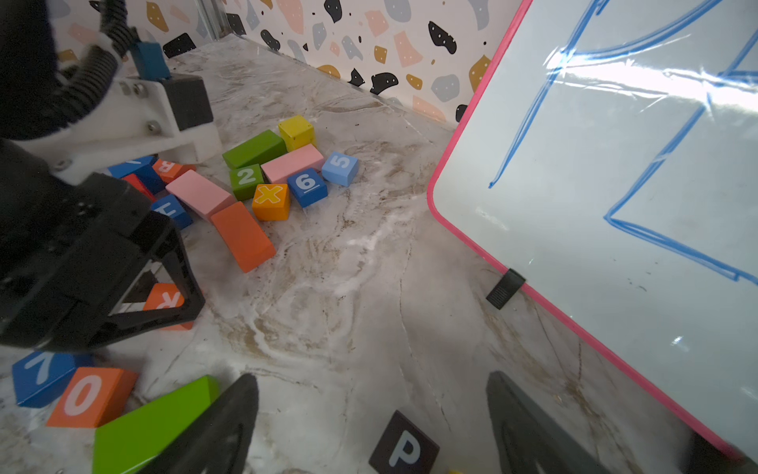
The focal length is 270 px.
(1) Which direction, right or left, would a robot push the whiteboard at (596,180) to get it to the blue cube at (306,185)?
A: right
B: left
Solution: B
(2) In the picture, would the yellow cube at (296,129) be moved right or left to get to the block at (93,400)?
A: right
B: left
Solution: B
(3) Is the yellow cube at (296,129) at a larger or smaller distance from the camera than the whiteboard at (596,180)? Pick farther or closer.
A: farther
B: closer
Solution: A
